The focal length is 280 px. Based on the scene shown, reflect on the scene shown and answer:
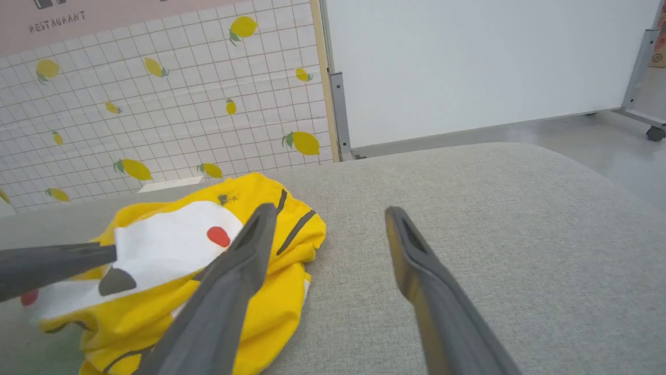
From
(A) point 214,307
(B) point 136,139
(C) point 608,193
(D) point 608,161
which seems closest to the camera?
(A) point 214,307

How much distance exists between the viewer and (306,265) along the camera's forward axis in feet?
0.835

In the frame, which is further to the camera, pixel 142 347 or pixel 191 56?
pixel 191 56

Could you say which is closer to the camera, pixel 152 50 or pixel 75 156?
pixel 152 50

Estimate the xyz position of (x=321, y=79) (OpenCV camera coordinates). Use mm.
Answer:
(-33, -321, 843)

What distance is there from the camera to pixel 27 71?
0.754 meters

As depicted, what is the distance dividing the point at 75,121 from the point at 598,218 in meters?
1.236

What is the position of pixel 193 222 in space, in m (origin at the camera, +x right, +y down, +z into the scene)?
(-0.117, 0.029, 0.233)

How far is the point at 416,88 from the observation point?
1.068m

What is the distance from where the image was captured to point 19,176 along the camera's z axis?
92.2 centimetres

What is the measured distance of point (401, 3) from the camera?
922 millimetres

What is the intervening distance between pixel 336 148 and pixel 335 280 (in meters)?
0.755

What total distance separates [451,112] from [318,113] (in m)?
0.564

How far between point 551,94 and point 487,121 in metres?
0.254

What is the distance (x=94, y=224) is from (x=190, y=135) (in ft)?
1.936

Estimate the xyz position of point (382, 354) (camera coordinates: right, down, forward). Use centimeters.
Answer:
(3.1, 10.6, 18.2)

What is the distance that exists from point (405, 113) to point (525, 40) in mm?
475

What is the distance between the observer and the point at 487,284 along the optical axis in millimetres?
215

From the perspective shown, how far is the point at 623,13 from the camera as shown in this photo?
980 mm

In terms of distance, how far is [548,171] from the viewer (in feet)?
1.148

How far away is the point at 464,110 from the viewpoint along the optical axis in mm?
1127

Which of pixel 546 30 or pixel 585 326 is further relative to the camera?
pixel 546 30

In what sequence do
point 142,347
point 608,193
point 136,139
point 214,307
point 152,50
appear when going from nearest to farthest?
point 214,307
point 142,347
point 608,193
point 152,50
point 136,139
